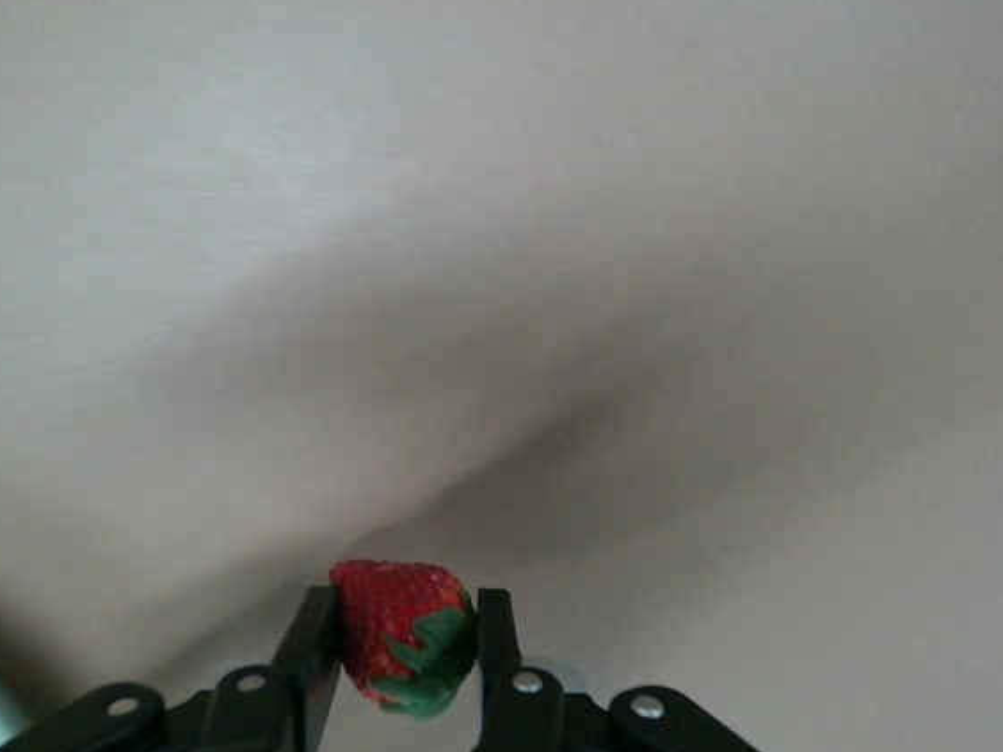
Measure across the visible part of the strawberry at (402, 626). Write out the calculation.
Physical size: about 3.0 cm
Opposite edges: (402, 564), (402, 713)
Size in pixels = 713 - 564 = 149 px
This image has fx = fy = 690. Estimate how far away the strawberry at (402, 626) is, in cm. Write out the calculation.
Depth = focal length * physical size / size in pixels = 690 * 3.0 / 149 = 13.9 cm
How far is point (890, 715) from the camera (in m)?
0.209
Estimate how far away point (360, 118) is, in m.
0.165
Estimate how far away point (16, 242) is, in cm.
16.1
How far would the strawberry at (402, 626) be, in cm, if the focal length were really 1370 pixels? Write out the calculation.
Depth = focal length * physical size / size in pixels = 1370 * 3.0 / 149 = 27.6 cm
